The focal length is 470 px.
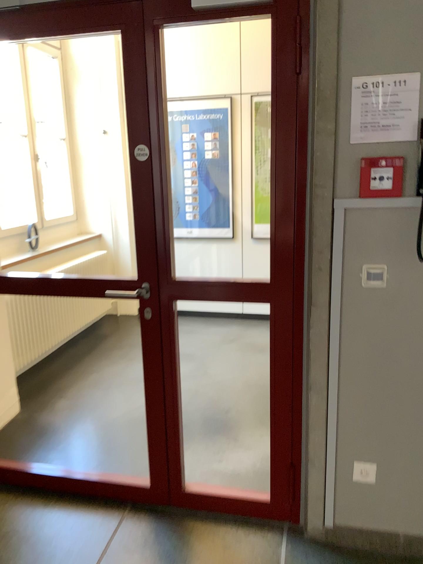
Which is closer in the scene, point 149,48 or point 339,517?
point 149,48

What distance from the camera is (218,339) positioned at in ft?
14.0

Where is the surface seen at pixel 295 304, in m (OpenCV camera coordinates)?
(0.33, 0.11, 1.83)

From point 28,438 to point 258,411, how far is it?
139cm

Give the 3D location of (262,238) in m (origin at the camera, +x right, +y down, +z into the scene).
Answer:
(0.50, -0.37, 4.55)

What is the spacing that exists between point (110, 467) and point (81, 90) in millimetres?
3544

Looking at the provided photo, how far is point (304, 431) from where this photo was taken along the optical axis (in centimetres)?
193

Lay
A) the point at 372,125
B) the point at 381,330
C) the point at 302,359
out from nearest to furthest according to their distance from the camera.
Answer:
the point at 372,125
the point at 381,330
the point at 302,359

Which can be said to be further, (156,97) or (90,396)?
(90,396)

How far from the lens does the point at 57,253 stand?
4.15m

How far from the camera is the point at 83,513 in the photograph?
7.14 feet

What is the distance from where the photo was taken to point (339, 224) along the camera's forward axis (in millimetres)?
1688

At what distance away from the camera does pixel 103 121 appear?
15.2ft

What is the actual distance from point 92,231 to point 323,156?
3650 millimetres

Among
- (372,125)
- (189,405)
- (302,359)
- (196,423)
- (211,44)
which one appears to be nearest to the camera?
(372,125)

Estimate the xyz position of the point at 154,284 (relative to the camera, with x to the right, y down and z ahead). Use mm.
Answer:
(-232, 35, 1944)

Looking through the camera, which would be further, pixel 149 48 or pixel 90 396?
pixel 90 396

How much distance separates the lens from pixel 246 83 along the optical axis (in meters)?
4.23

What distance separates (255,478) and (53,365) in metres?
2.04

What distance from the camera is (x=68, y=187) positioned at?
4.73 m

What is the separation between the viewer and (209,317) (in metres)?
4.88

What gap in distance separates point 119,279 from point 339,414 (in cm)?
107

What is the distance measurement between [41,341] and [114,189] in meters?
1.76
